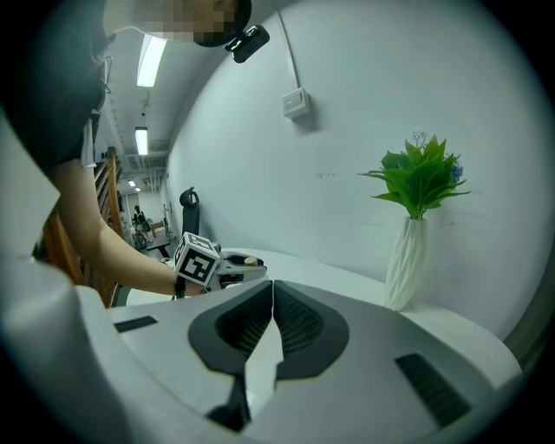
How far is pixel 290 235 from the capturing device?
53.0cm

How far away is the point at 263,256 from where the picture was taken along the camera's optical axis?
569 mm

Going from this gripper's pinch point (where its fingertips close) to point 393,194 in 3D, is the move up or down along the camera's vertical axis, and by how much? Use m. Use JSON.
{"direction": "up", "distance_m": 0.093}

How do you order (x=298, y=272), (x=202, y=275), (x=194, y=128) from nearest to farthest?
(x=202, y=275), (x=298, y=272), (x=194, y=128)

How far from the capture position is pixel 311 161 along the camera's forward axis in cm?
40.9

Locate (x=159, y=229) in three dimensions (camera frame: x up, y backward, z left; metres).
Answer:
(-0.477, -4.618, 5.113)

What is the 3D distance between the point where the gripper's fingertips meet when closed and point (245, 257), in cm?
23.2

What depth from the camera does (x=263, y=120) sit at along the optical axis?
501mm

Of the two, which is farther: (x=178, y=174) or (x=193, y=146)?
(x=178, y=174)

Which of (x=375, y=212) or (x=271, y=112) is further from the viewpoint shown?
(x=271, y=112)

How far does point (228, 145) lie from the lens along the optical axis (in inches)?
27.80

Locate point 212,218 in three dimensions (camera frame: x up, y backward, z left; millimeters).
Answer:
(4, -1039, 536)

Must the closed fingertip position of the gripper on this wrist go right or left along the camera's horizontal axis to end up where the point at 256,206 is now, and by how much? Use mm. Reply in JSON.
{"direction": "left", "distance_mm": 93}

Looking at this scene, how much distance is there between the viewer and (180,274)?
19.3 centimetres

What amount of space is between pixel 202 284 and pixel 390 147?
0.533 meters

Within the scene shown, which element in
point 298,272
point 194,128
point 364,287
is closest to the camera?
point 364,287

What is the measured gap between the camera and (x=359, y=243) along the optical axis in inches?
14.06

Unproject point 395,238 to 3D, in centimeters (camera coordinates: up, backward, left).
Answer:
(-5.6, -28.7, -32.7)

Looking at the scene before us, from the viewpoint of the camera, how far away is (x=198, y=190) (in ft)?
3.912

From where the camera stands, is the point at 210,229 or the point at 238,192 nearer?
the point at 238,192

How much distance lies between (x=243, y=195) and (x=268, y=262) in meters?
0.380

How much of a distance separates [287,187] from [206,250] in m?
0.370

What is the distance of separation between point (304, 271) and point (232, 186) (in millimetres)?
610

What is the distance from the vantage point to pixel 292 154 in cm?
45.0

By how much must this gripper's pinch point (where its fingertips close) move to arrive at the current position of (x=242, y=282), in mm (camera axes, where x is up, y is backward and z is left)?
(-84, -155, 67)

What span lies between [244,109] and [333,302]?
81.8cm

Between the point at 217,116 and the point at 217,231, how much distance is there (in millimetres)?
883
